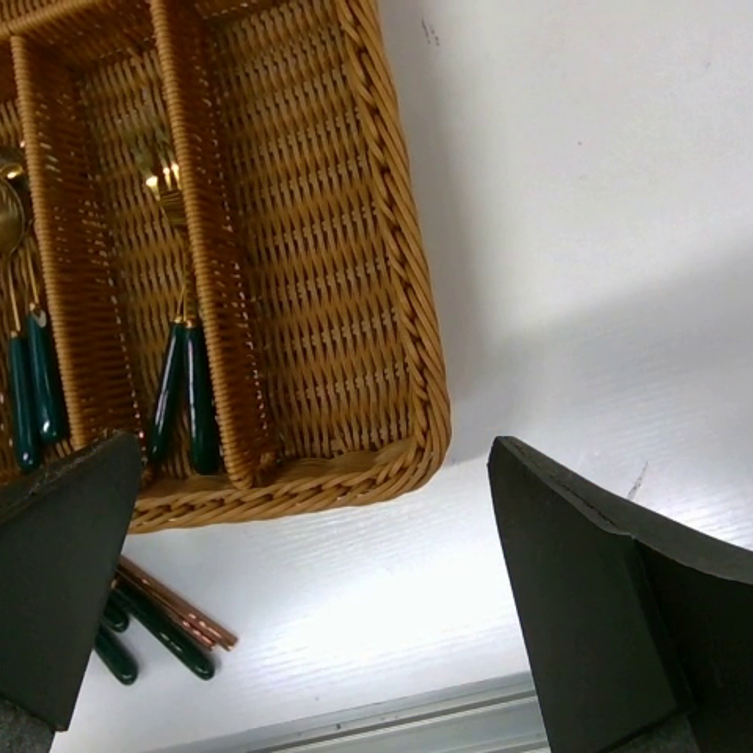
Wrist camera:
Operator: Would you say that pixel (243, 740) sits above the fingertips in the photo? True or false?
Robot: false
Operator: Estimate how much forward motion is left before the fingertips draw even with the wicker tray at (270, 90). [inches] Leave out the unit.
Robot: 10.0
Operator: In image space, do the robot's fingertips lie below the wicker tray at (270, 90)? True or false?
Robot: true
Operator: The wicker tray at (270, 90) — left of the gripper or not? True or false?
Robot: true
